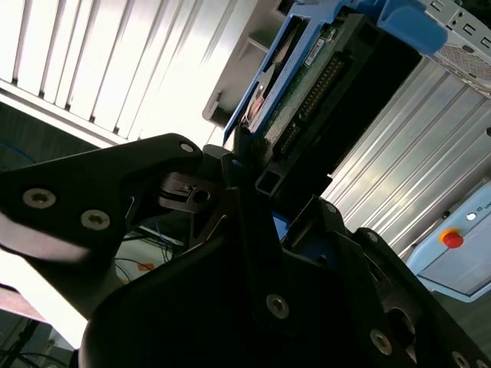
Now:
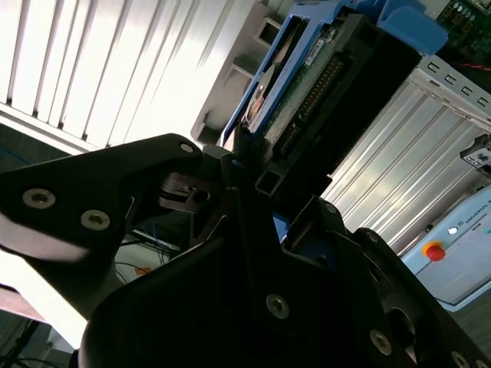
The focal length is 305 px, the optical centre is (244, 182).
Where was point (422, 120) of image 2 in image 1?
[441, 101]
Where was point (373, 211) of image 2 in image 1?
[388, 198]
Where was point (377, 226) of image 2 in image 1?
[391, 213]
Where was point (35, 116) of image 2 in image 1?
[42, 97]
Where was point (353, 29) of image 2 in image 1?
on the gripper
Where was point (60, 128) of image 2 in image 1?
[67, 109]
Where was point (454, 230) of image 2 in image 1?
[473, 216]
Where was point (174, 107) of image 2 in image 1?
[186, 87]
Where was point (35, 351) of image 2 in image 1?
[38, 347]
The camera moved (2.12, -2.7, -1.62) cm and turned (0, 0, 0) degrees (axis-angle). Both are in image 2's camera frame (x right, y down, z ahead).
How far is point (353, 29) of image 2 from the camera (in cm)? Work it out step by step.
Match in image 1: it moves with the camera, so can't triangulate
Depth by eye ~ 10.0 cm
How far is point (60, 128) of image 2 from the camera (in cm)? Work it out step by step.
Match in image 1: (67, 109)
Lens distortion: small
With the camera's turn undone = (67, 109) rotated by (0, 0, 0) degrees = (67, 109)
Shift in y = 109 - 128 = -19 px
Pixels from centre = 109 - 182 = -73 px
Depth = (focal length * move down - pixels from centre * move ahead) / shift = (305 * (-2.7) - (-73) * (-1.62)) / (-19) = (-823.5 - 118.26) / (-19) = -941.76 / (-19) = 49.6 cm
